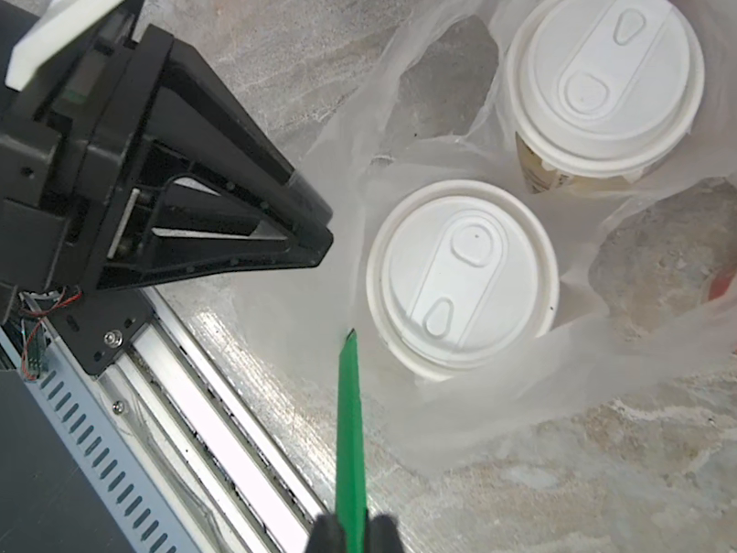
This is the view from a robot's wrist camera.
- the white-lidded cup near (464, 266) measured width: 3 in
- the white-lidded cup near (464, 266) distance from lens: 11 in
